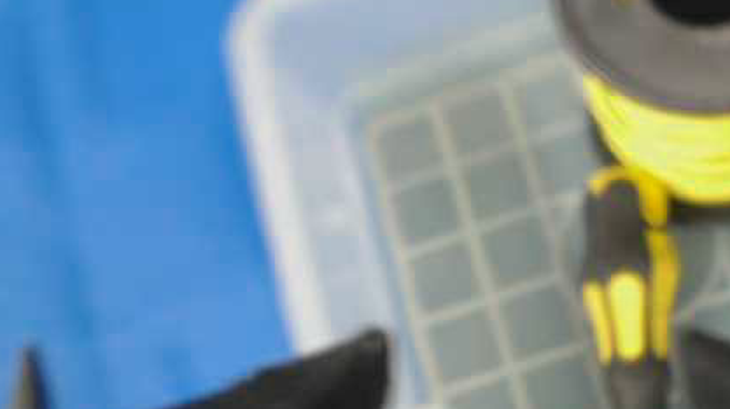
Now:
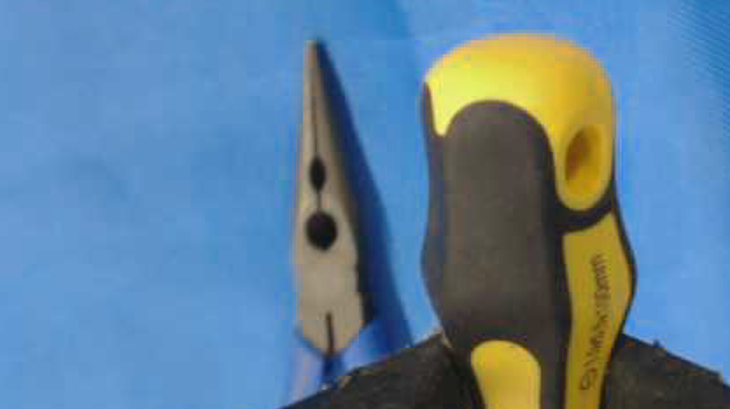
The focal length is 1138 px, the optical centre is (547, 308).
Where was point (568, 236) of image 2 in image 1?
moved
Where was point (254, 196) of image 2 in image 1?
out of view
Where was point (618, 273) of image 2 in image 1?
moved
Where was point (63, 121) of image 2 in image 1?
out of view
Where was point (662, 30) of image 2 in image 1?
[273, 336]
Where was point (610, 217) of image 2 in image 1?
moved
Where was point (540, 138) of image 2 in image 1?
moved
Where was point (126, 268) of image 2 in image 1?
out of view
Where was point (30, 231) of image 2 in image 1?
out of view
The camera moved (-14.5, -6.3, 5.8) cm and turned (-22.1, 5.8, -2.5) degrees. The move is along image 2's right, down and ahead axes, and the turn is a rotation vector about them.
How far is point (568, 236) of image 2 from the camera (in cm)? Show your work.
Match in image 1: it moved, so can't triangulate
Estimated depth ≈ 11.8 cm
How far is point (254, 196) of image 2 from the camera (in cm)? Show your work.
Match in image 1: out of view, so can't triangulate
Estimated depth ≈ 28.0 cm
